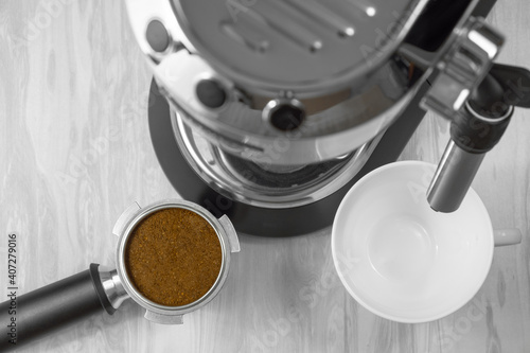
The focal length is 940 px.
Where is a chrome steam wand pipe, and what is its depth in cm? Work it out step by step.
Location: (453, 178)
Endpoints: (437, 210), (465, 151)
Apparent span = √((465 − 437)² + (210 − 151)²) = 65 px
Actual span ≈ 3.0 cm
Depth = focal length × actual span / apparent span = 940 × 3.0 / 65 = 43.4 cm
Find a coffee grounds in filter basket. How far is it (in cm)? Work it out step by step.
Location: (173, 257)
Endpoints: (155, 302), (192, 212)
Apparent span = √((192 − 155)² + (302 − 212)²) = 97 px
Actual span ≈ 5.2 cm
Depth = focal length × actual span / apparent span = 940 × 5.2 / 97 = 50.4 cm
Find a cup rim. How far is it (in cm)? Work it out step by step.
Location: (390, 315)
Endpoints: (343, 198), (475, 294)
Apparent span = √((475 − 343)² + (294 − 198)²) = 163 px
Actual span ≈ 8.8 cm
Depth = focal length × actual span / apparent span = 940 × 8.8 / 163 = 50.7 cm
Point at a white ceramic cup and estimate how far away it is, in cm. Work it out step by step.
Location: (412, 246)
Endpoints: (336, 216), (487, 274)
Apparent span = √((487 − 336)² + (274 − 216)²) = 162 px
Actual span ≈ 8.9 cm
Depth = focal length × actual span / apparent span = 940 × 8.9 / 162 = 51.6 cm
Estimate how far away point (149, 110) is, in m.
0.53
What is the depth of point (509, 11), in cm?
54.8
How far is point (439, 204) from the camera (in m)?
0.44
